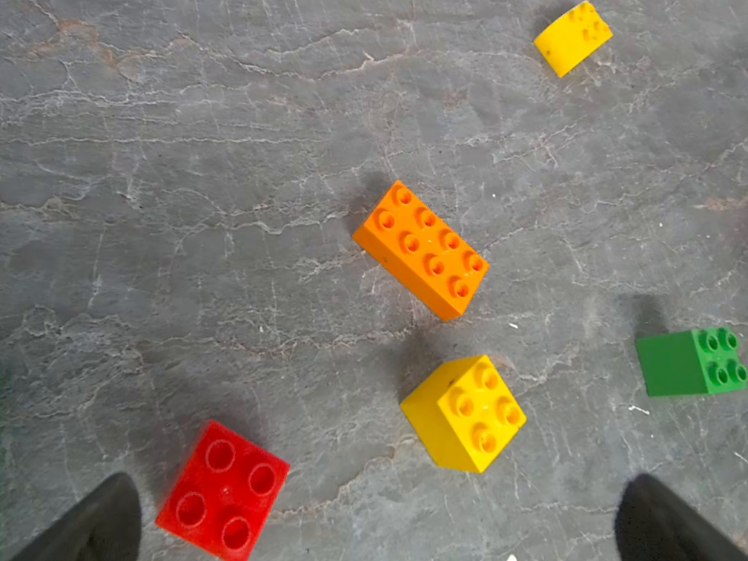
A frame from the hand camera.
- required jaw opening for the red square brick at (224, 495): 3.1 centimetres
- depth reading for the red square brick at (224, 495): 16.0 centimetres
